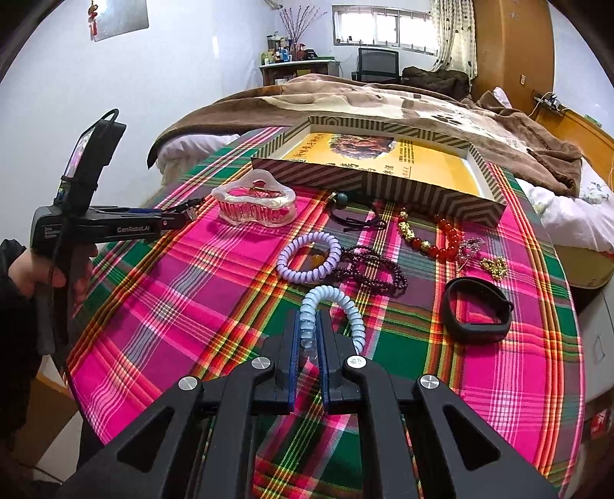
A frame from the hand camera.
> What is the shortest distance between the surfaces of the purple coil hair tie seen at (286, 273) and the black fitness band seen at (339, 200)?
~3 cm
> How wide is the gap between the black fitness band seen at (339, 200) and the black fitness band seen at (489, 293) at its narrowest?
~9 cm
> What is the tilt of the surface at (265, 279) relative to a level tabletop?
~0°
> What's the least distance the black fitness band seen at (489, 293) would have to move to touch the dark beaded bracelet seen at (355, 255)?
~3 cm
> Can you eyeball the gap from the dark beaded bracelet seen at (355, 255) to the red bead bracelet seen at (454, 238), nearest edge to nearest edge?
~3 cm
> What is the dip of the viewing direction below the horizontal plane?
~46°
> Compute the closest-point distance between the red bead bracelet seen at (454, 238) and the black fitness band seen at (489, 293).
~3 cm
